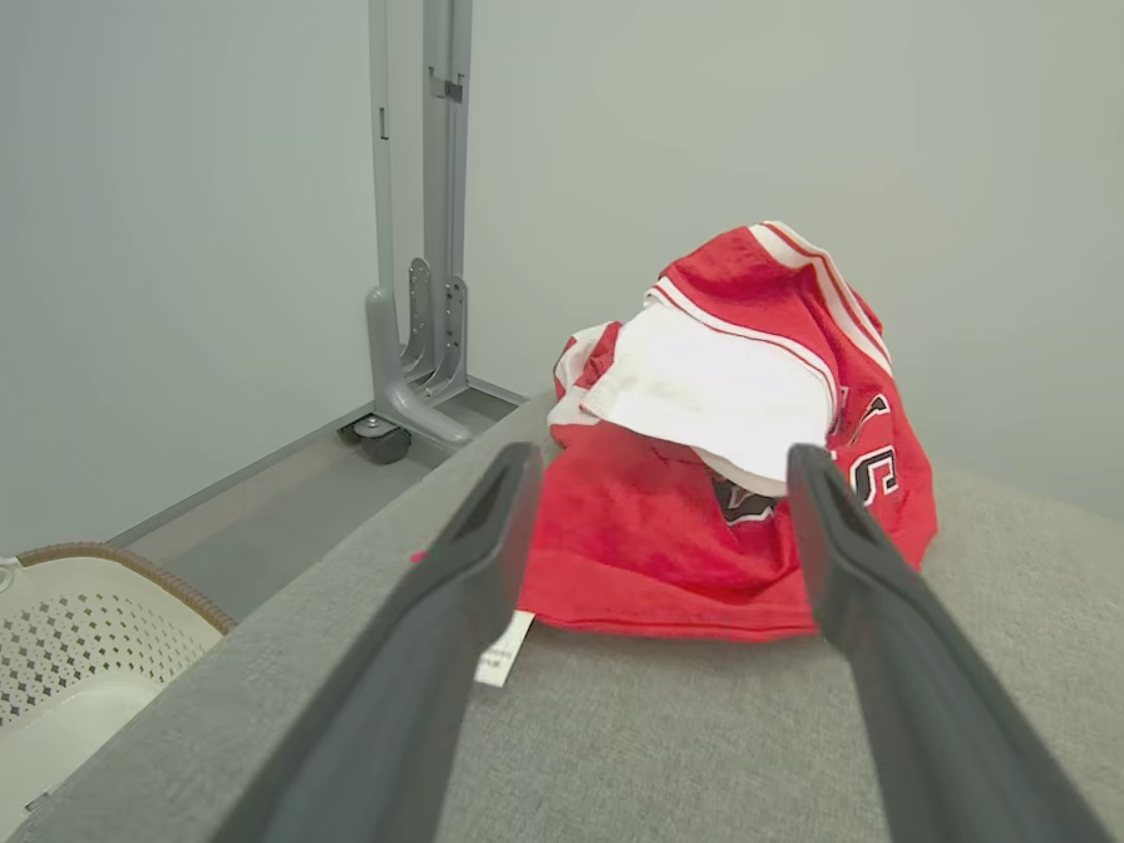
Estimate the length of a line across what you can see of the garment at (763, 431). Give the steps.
Real size ≈ 20.0 cm
Edge pixels: (550, 420), (916, 439)
Apparent size = √((916 − 550)² + (439 − 420)²) = 366 px
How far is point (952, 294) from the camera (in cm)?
63.4
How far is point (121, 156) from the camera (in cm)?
45.6
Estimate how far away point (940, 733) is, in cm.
6.5
